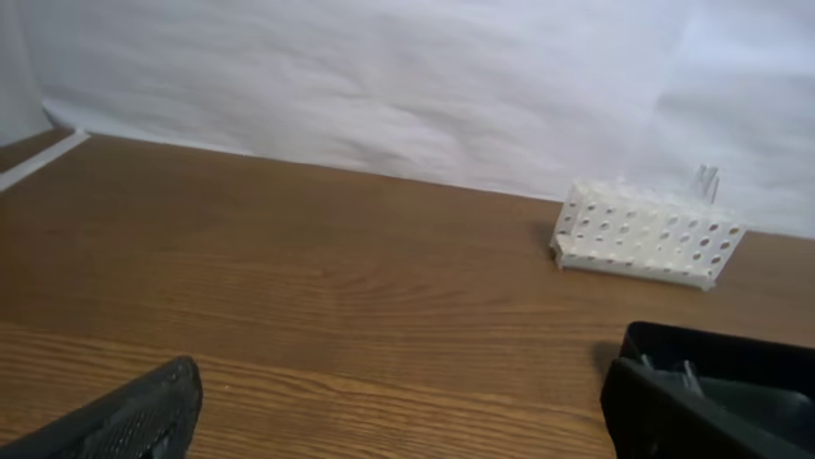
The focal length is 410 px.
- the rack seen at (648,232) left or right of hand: Right
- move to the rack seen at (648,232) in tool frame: 25 cm to the right; 13 cm down; 35 cm forward
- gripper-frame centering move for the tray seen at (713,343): 24 cm to the right; 16 cm down
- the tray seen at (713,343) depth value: 33 cm
